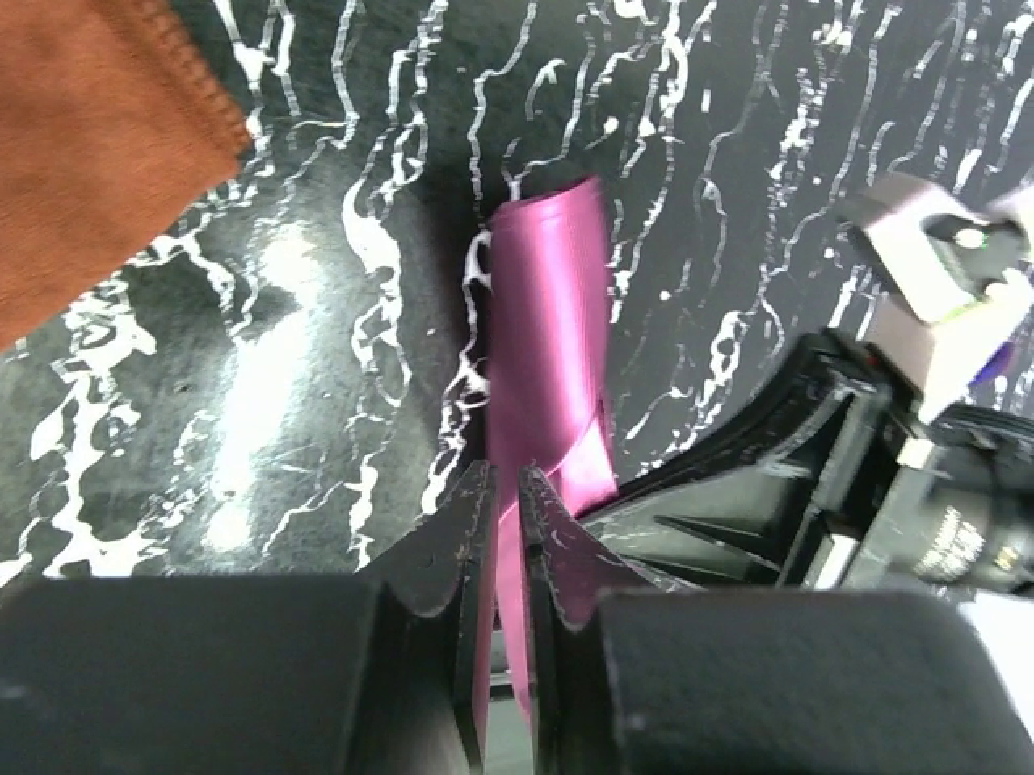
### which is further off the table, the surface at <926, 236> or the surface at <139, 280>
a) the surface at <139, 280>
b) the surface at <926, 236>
b)

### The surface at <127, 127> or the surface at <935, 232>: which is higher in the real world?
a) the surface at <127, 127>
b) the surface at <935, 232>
b)

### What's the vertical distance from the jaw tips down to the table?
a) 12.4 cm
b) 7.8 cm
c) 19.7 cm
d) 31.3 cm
a)

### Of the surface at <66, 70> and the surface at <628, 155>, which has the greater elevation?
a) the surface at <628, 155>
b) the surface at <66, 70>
b)

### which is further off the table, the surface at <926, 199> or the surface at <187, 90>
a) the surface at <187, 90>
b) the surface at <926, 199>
b)

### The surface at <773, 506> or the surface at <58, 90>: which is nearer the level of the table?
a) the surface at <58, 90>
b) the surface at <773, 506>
a)

